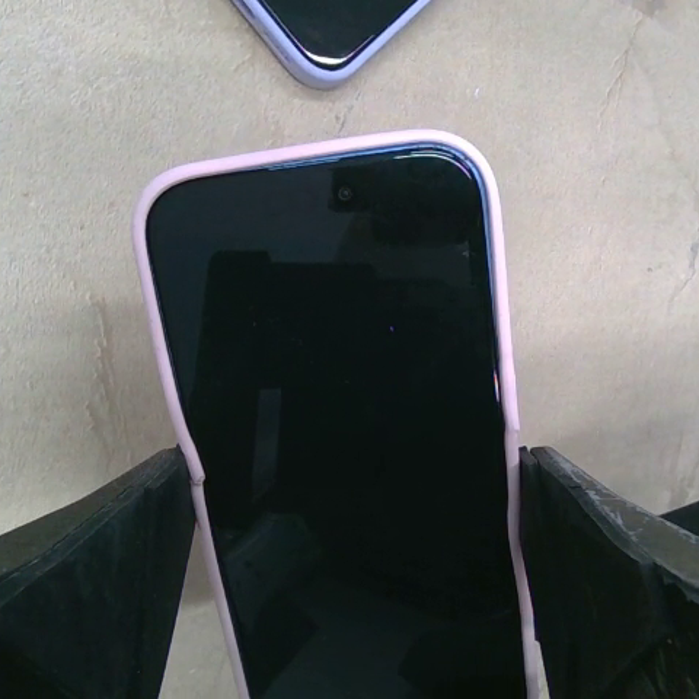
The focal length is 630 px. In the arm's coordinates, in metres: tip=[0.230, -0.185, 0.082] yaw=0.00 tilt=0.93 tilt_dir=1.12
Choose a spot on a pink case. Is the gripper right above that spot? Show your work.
Pink case: pixel (506, 350)
Where the gripper would land: (362, 461)
Error right in the picture ≈ 0.019 m
Error up in the picture ≈ 0.027 m
Picture right, in the arm's axes = (cos(yaw), sin(yaw)) = (cos(0.00), sin(0.00)) = (1.000, 0.000)
Picture up, in the arm's axes = (-sin(yaw), cos(yaw)) = (0.000, 1.000)
Move = error right × picture right + error up × picture up = 0.019 × (1.000, 0.000) + 0.027 × (0.000, 1.000) = (0.019, 0.027) m
Goal = tip + move = (0.230, -0.185) + (0.019, 0.027) = (0.249, -0.158) m
Length of the move = √(0.019² + 0.027²) = 0.033 m
Lined up (within 0.02 m)? 0.033 ≥ 0.02, so no
